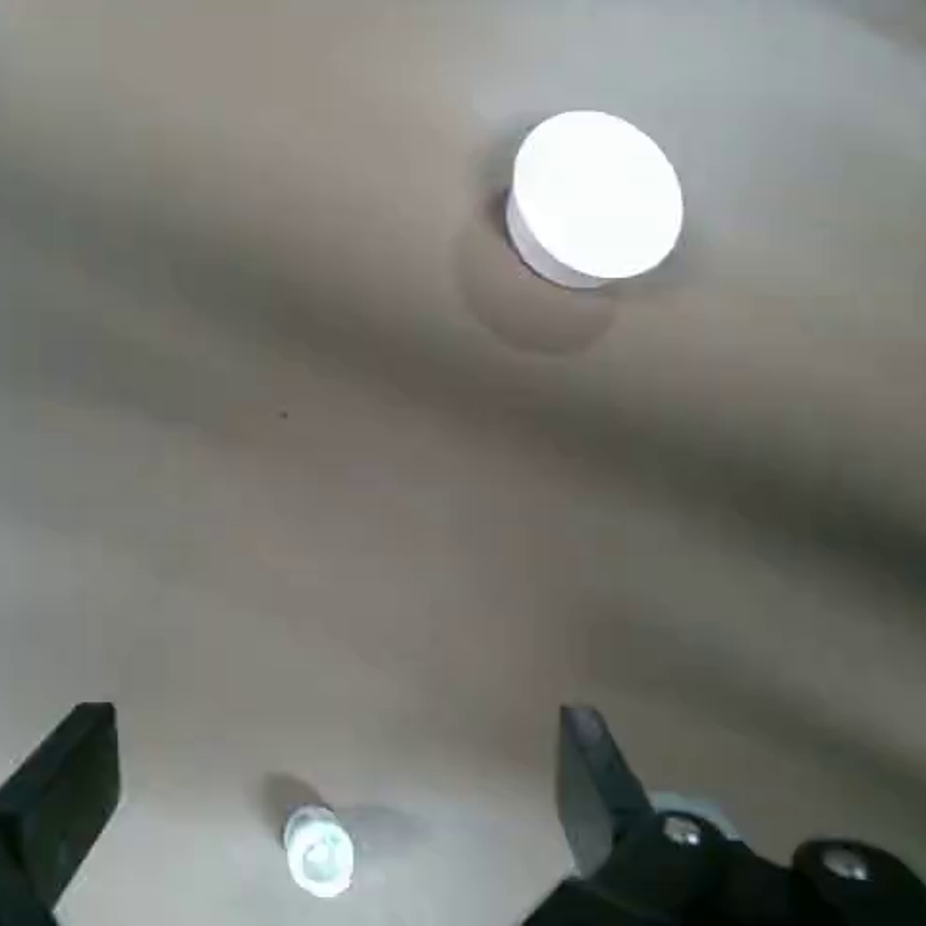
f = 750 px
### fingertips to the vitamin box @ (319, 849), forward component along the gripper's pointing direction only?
20.2 centimeters more.

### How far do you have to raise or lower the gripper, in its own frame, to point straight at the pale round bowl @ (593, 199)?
It's 18.7 centimeters up.

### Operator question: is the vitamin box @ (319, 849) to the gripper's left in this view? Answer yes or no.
yes

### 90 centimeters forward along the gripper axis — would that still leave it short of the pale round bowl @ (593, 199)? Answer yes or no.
no

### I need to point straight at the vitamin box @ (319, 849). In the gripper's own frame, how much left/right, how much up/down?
Move the gripper 2.8 centimeters left and 16.7 centimeters down.

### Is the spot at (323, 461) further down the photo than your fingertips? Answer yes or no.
No.

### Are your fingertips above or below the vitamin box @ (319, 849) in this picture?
The fingertips appear above the vitamin box @ (319, 849) in the picture.

